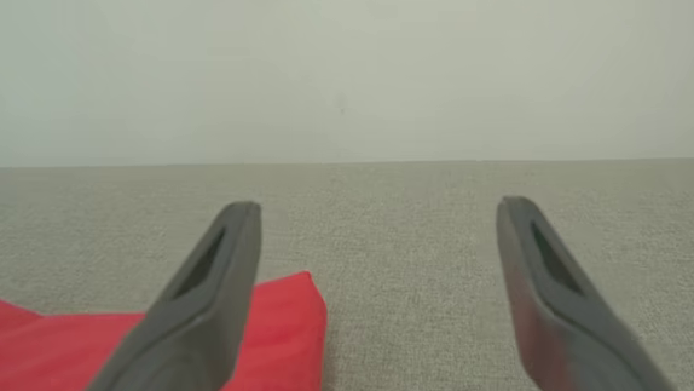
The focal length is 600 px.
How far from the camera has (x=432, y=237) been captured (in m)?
0.362

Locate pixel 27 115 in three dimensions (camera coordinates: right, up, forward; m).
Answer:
(-0.372, 0.093, 0.726)

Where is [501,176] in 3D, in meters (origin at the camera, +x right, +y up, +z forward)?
(0.118, 0.015, 0.445)

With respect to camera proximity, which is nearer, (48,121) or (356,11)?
(356,11)

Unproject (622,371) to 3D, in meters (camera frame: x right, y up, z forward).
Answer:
(0.034, -0.022, 0.071)

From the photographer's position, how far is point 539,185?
16.53 inches

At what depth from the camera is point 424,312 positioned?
295 millimetres

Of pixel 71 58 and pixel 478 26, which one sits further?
pixel 71 58

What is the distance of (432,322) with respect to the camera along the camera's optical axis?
0.288 meters

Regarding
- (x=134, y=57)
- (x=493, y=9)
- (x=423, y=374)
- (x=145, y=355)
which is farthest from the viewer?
(x=134, y=57)

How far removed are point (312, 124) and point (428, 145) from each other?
13.1cm

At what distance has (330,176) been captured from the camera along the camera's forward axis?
47.0 centimetres

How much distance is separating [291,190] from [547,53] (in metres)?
0.315

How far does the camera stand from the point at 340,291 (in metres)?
0.317

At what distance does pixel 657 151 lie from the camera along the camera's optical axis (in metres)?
0.604

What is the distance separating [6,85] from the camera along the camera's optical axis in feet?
2.344

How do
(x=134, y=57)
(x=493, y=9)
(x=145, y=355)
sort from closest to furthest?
(x=145, y=355)
(x=493, y=9)
(x=134, y=57)

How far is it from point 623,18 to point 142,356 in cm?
59.9

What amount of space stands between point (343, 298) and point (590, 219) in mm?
170

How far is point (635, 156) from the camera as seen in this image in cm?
61.1

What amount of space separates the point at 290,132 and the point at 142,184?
0.735 feet

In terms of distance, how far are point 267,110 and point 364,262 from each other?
365mm
